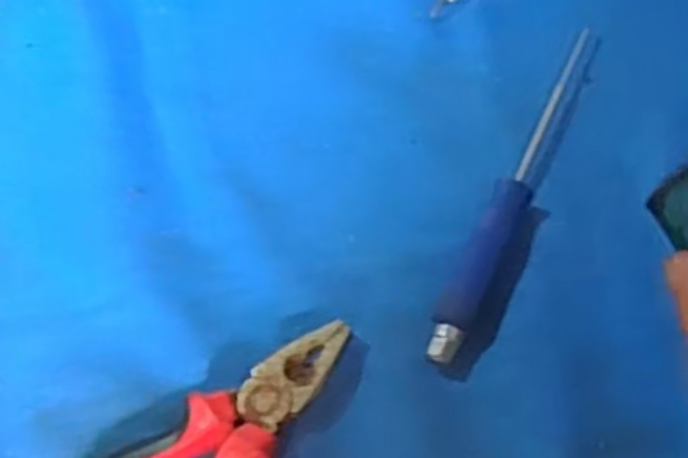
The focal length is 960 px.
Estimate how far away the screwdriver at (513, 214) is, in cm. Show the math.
Edges: (595, 41), (431, 365)
Physical size across the line of sight: about 16.3 cm
Size in pixels = sqrt((595 - 431)^2 + (365 - 41)^2) = 363 px
Depth = focal length * physical size / size in pixels = 960 * 16.3 / 363 = 43.1 cm
